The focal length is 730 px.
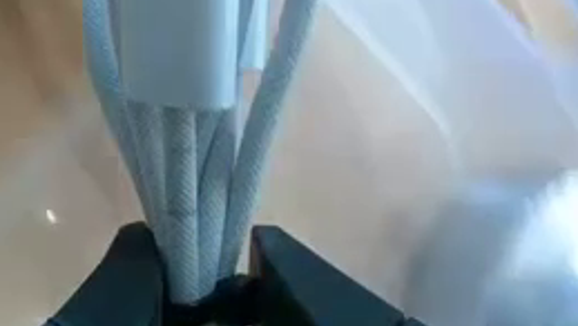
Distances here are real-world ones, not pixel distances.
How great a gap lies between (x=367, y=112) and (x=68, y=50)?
10.8 centimetres

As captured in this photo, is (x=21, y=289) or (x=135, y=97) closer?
(x=135, y=97)

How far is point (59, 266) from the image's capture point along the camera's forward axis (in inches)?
8.15

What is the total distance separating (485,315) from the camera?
25.2 centimetres

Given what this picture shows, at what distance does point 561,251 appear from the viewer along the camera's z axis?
10.28 inches

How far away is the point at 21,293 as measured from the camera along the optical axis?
201 millimetres

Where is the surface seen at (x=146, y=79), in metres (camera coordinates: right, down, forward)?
(-0.018, -0.010, 0.088)

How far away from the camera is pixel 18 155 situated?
0.203 meters

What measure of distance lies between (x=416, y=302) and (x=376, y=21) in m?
0.099

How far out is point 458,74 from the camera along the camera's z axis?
285mm

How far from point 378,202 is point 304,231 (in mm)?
31

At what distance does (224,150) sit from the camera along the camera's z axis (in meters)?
0.094

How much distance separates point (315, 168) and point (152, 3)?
0.171m

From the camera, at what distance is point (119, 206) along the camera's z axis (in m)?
0.217

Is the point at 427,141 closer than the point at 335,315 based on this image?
No

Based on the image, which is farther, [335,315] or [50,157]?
[50,157]

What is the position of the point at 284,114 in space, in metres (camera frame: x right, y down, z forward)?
(-0.002, -0.016, 0.247)
